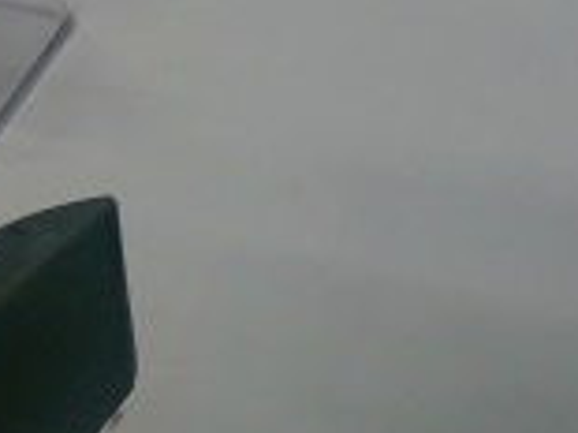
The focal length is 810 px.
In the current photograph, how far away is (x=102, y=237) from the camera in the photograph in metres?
0.09

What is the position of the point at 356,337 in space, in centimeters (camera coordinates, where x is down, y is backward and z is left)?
(2.4, -16.1, -1.4)

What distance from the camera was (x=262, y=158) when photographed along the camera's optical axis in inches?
7.52

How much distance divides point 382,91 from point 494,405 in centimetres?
8.0

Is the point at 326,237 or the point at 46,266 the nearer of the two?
the point at 46,266

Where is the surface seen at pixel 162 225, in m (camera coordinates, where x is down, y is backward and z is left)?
(0.002, -0.189, 0.027)

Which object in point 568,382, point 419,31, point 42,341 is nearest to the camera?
point 42,341

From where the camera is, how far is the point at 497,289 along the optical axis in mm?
157

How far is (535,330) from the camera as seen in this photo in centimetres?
15.0

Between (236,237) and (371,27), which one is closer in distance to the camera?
(236,237)

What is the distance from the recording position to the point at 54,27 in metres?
0.23

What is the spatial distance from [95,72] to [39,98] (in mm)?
15

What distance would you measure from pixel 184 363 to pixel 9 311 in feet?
0.32

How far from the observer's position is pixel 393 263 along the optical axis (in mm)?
167

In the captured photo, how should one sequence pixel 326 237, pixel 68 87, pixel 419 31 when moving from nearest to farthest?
pixel 326 237 < pixel 419 31 < pixel 68 87

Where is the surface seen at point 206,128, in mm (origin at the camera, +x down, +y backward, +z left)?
(-21, -201, 19)

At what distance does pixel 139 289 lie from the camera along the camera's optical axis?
182mm

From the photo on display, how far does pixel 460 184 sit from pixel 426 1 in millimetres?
57

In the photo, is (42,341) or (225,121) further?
(225,121)

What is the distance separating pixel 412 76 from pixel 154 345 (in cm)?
8.3

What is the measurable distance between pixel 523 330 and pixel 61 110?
0.13 meters

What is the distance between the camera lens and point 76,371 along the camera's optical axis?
0.09 metres

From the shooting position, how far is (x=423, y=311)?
159 millimetres
